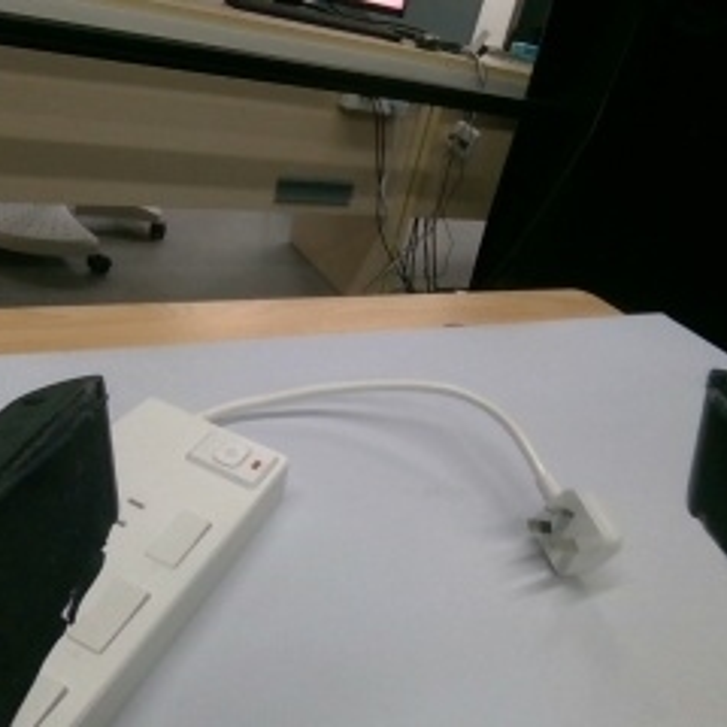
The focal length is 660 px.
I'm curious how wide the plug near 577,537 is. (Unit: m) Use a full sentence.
A grasp on the plug near 577,537 requires a jaw opening of about 0.035 metres.

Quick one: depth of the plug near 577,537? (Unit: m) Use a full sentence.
The range from the camera to the plug near 577,537 is 0.322 metres.

